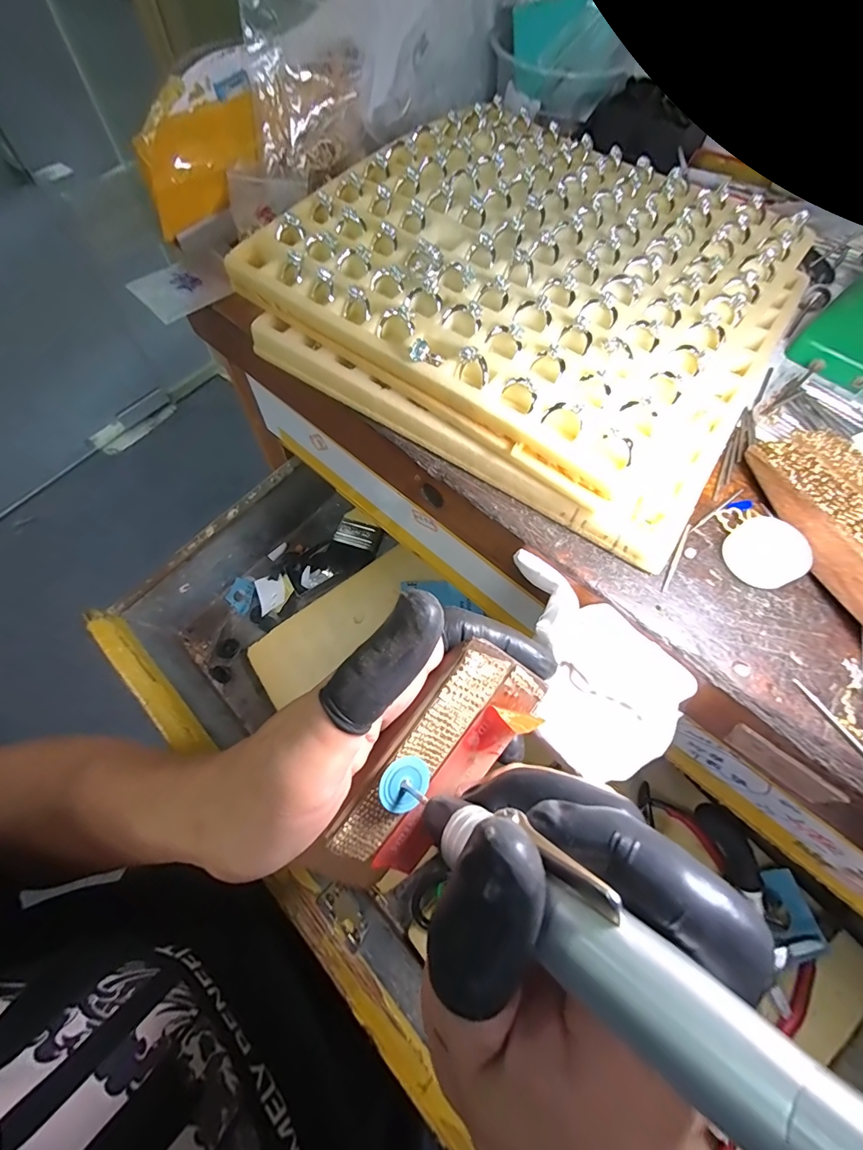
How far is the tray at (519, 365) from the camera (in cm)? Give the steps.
Endpoints: (235, 245), (705, 486)
True size ≈ 32.0 cm
Size in pixels = √((705 − 235)² + (486 − 245)²) = 528 px
Focal length ≈ 440 px
Depth = focal length × true size ÷ size in pixels = 440 × 32.0 ÷ 528 = 26.7 cm
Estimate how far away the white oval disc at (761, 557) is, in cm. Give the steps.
Endpoints: (721, 552), (812, 552)
True size ≈ 4.3 cm
Size in pixels = 812 − 721 = 91 px
Depth = focal length × true size ÷ size in pixels = 440 × 4.3 ÷ 91 = 20.8 cm
